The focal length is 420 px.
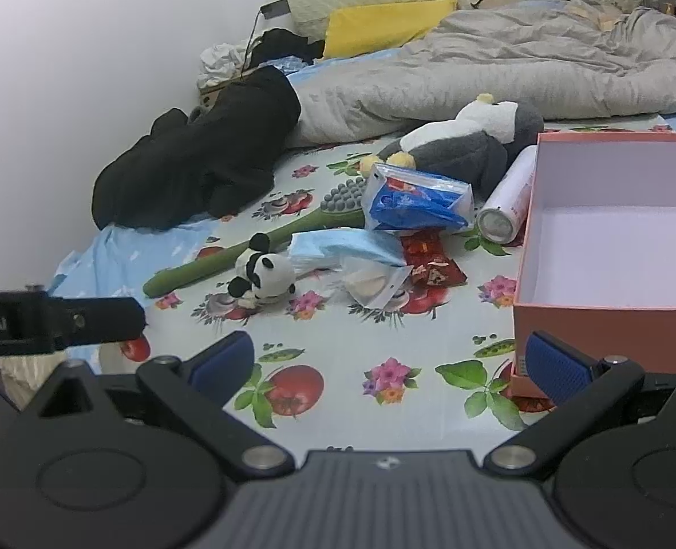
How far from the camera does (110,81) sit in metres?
1.447

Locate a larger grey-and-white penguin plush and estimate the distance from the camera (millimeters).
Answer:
[470,137], 597 millimeters

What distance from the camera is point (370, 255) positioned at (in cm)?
56.7

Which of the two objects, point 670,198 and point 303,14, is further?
point 303,14

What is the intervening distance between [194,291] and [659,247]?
68.3cm

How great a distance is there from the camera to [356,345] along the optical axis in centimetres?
48.3

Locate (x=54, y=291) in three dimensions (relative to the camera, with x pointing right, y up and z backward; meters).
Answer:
(-0.672, -0.058, -0.842)

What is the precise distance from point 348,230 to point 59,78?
4.546 feet

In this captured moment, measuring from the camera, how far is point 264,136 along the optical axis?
0.866 metres

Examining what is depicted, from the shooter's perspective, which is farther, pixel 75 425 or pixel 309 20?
pixel 309 20

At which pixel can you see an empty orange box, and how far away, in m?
(664, 246), 0.427 m

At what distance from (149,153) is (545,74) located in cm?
89.1

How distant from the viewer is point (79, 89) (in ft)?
4.296

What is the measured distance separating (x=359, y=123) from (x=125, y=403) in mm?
908

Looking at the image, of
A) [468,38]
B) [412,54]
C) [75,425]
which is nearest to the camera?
[75,425]

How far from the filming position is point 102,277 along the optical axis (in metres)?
0.797

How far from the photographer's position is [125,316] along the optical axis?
6.73 inches

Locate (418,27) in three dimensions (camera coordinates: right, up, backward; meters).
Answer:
(0.332, 1.087, -1.622)

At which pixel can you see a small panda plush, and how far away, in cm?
[264,275], 54.7 cm

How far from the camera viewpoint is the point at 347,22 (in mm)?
1774
